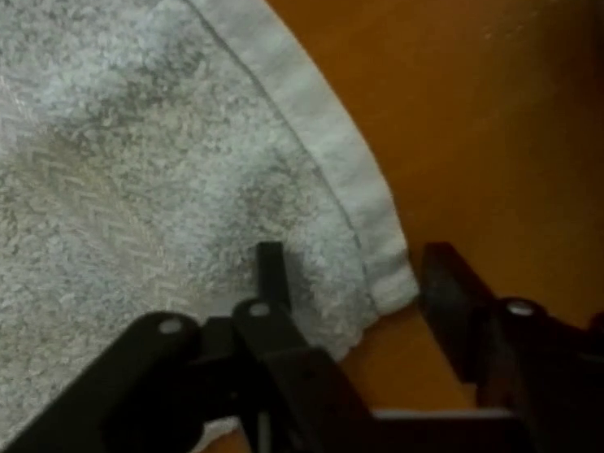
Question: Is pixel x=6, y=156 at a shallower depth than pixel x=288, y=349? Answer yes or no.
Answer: No

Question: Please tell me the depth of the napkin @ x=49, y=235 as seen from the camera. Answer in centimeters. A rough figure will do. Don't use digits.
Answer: Sixteen centimetres

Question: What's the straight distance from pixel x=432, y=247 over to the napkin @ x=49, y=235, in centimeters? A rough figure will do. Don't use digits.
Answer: Eleven centimetres

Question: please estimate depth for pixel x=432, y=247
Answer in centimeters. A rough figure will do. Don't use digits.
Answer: Seventeen centimetres

